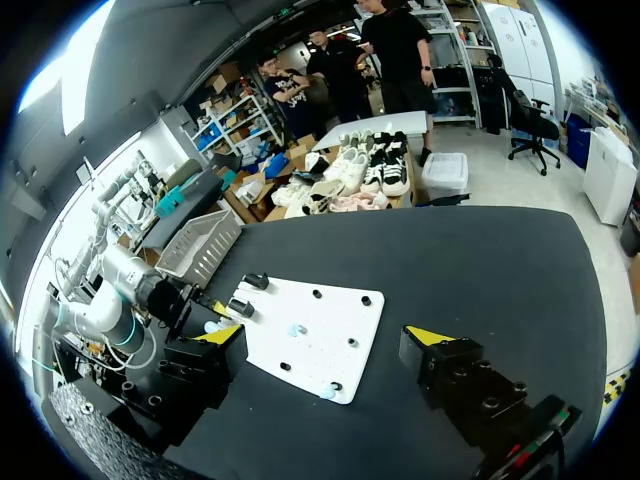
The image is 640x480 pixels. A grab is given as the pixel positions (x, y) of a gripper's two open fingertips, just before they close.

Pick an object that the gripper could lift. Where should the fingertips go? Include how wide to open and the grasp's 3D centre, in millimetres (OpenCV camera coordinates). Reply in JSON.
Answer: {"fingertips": [[294, 343], [301, 320]], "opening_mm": 37, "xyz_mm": [-38, 118, 290]}

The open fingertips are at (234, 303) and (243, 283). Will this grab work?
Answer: No

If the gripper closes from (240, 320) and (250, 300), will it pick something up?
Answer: Yes

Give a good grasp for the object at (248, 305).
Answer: [[240, 321], [249, 299]]

